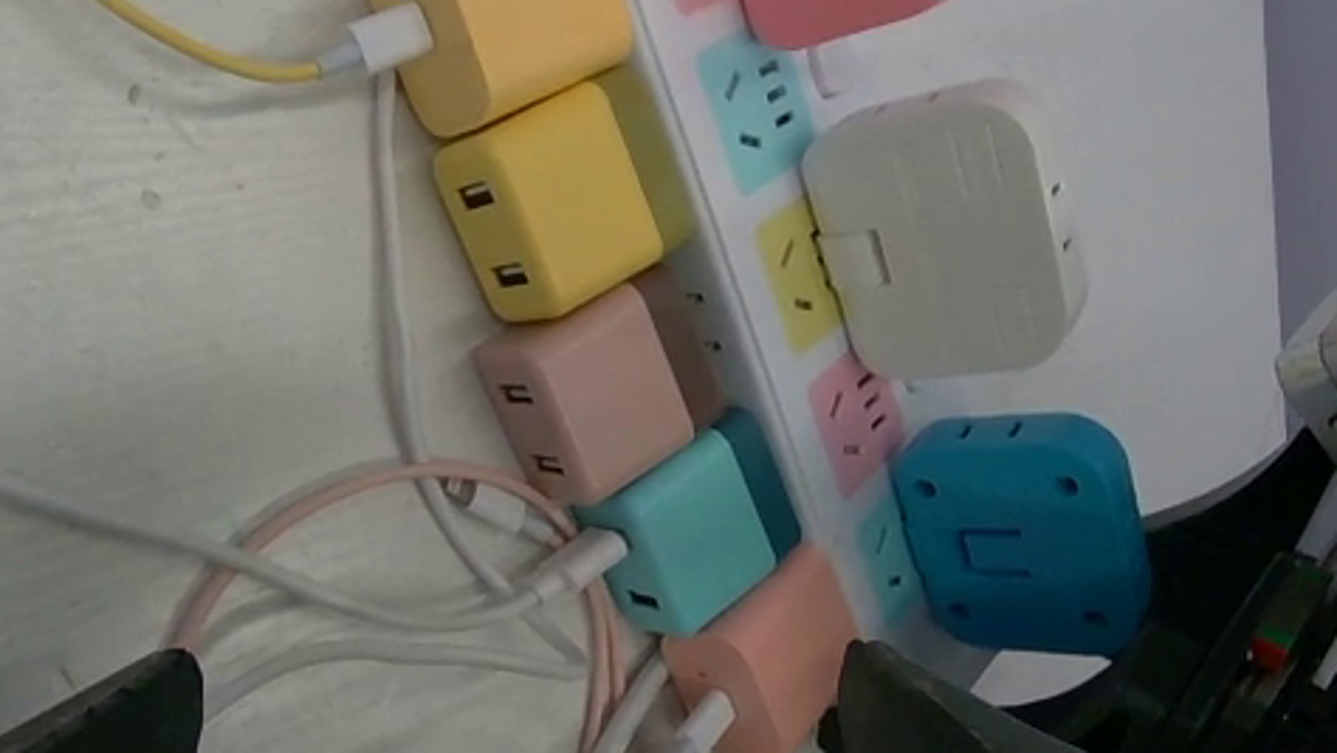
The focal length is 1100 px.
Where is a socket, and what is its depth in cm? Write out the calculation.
Position in the image: (748, 80)
Opposite edges: (737, 39), (783, 175)
Apparent size = √((783 − 737)² + (175 − 39)²) = 144 px
Physical size ≈ 3.3 cm
Distance from the camera = focal length × physical size / apparent size = 1100 × 3.3 / 144 = 25.2 cm
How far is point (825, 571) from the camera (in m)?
0.278
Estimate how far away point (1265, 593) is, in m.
0.229
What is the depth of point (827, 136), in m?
0.258
